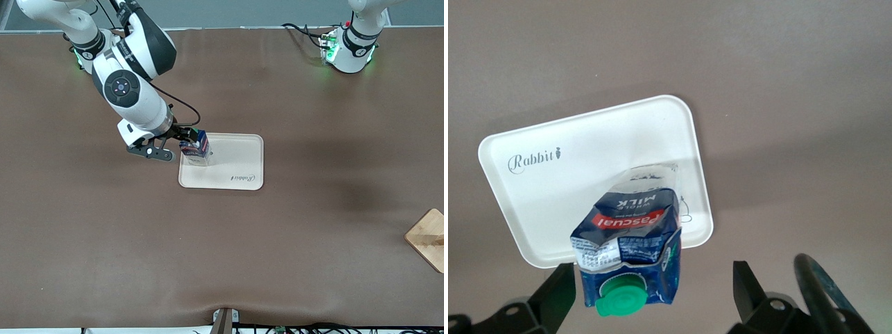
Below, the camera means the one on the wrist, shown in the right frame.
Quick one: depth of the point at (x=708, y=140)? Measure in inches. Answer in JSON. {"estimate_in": 14.1}
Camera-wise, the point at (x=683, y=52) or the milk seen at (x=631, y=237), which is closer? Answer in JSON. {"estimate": "milk seen at (x=631, y=237)"}
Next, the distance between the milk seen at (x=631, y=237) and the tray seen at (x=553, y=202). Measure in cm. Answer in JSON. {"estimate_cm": 27.6}
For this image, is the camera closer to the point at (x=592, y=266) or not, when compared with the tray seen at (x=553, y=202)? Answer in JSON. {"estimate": true}
